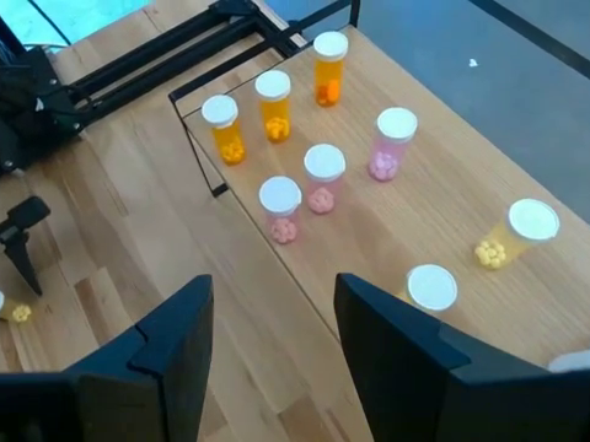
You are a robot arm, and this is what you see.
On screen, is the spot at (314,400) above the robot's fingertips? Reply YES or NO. NO.
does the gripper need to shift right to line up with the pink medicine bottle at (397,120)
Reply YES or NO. YES.
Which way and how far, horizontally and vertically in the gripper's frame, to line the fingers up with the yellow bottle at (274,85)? 1.3 cm right, then 4.6 cm up.
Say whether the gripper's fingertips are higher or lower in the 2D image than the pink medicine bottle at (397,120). Lower.
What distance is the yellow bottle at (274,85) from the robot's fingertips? 22.9 cm.
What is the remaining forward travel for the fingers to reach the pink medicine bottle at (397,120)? 18.3 cm.
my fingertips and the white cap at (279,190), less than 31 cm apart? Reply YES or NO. YES.
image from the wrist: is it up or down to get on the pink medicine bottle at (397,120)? Up.
